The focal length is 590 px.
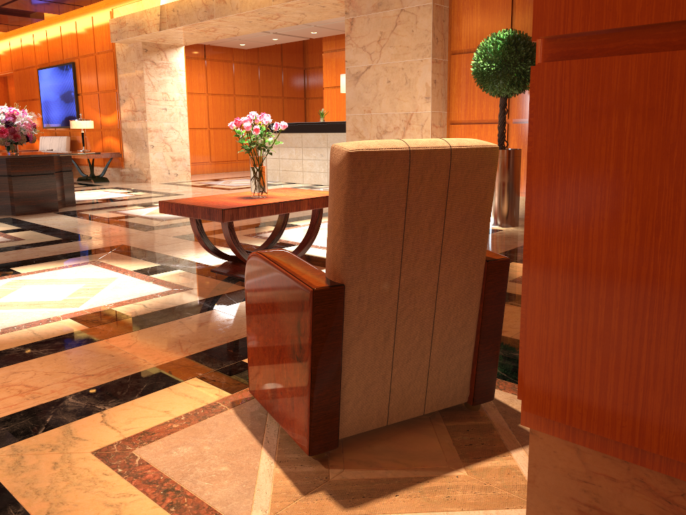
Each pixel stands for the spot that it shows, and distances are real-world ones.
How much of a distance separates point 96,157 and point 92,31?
2.96 meters

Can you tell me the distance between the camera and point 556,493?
1340 mm

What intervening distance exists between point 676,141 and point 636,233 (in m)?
0.18

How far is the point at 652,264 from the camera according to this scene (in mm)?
1103

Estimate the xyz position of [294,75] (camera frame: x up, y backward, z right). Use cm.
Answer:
(425, -1595, -131)

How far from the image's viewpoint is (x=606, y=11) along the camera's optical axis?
1.10 metres

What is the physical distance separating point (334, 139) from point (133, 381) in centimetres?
851

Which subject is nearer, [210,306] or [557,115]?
[557,115]

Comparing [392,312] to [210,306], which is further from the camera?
[210,306]

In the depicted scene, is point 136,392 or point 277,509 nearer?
point 277,509

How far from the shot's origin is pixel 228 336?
2.92 m

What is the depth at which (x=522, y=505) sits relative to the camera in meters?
1.59

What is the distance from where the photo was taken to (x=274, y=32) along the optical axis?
38.9ft

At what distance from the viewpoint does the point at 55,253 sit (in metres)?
5.02

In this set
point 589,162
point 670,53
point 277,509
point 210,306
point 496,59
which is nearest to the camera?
point 670,53

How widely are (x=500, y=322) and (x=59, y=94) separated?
47.4 ft

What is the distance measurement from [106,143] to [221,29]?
431 centimetres

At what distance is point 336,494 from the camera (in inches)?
64.7

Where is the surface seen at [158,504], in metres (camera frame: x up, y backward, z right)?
(-0.73, -1.61, -0.50)

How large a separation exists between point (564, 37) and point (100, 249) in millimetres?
4743

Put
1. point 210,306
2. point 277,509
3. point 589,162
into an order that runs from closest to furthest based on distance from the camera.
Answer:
point 589,162 < point 277,509 < point 210,306

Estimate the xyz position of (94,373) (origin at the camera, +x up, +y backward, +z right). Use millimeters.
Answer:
(-586, -2498, -1047)

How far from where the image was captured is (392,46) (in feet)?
23.3
